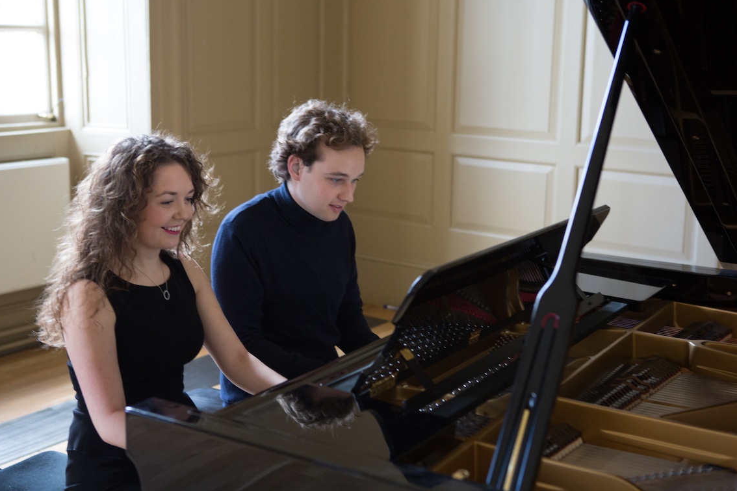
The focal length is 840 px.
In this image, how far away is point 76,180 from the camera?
4.22 meters

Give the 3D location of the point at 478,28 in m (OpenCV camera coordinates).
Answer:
(0.57, -1.14, 4.39)

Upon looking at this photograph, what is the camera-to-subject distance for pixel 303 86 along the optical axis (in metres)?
4.87

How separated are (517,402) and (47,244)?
3346 millimetres

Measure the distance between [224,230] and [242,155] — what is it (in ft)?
8.27

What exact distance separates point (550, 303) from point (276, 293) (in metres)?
1.08

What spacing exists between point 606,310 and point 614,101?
83 centimetres

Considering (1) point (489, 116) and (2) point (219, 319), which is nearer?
(2) point (219, 319)

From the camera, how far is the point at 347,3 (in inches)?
189

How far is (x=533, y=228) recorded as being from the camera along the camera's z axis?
4.38 metres

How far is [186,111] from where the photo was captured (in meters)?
4.23

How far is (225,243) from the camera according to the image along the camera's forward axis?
82.9 inches

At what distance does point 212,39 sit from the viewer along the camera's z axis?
4.30 m

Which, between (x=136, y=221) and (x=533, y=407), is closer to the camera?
(x=533, y=407)

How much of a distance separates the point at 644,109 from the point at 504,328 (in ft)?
1.81

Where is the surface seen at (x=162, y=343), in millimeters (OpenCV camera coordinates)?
(-439, 209, 1786)

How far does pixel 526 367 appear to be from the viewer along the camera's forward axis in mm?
1160

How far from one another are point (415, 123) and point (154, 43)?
148cm

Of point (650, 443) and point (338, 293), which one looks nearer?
point (650, 443)

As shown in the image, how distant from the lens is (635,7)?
137 centimetres

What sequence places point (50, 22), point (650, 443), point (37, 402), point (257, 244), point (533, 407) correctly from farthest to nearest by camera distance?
point (50, 22) → point (37, 402) → point (257, 244) → point (650, 443) → point (533, 407)

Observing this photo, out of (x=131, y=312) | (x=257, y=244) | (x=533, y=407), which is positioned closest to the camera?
(x=533, y=407)

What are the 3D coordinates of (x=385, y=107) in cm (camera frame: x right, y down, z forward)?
(9, -79, 478)
